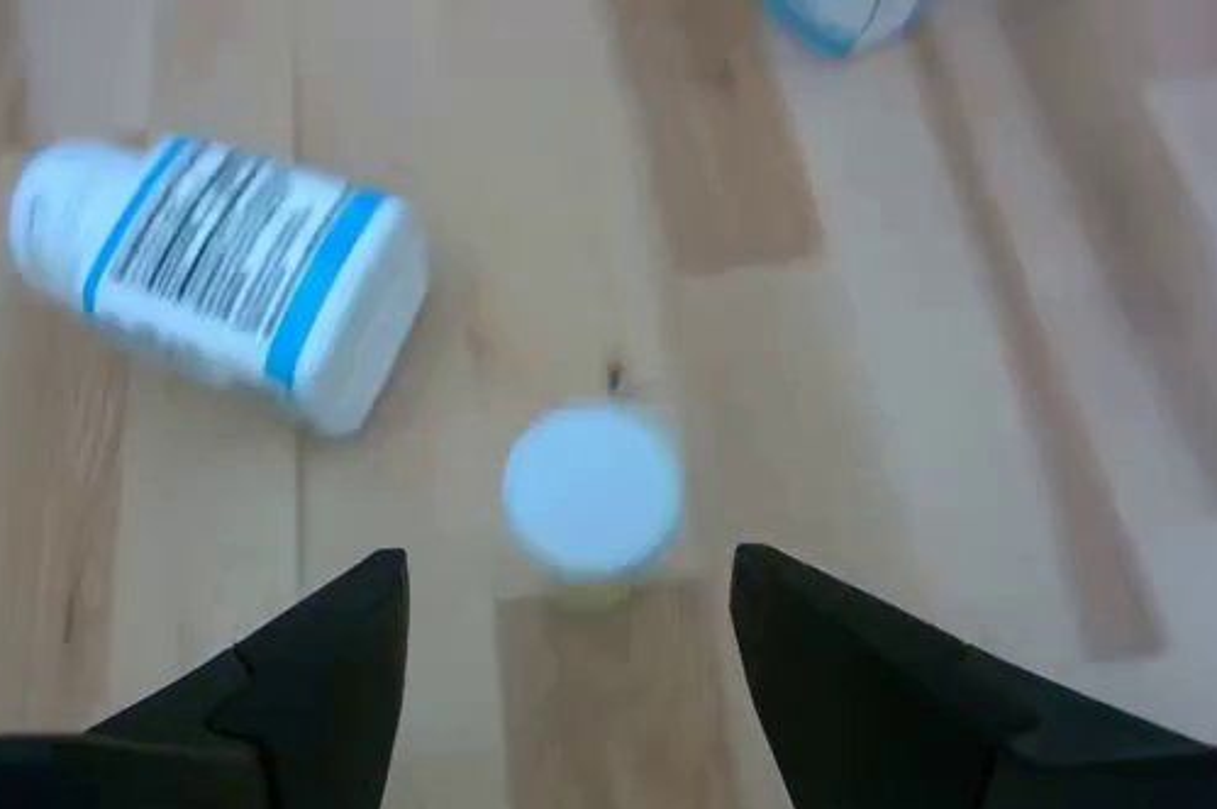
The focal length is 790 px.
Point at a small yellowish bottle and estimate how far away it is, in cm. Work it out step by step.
Location: (591, 498)
Edges: (503, 493), (681, 493)
Apparent size = 681 - 503 = 178 px
Actual size ~ 2.6 cm
Depth = focal length * actual size / apparent size = 790 * 2.6 / 178 = 11.5 cm
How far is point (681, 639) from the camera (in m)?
0.166
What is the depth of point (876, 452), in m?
0.175
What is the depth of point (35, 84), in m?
0.238
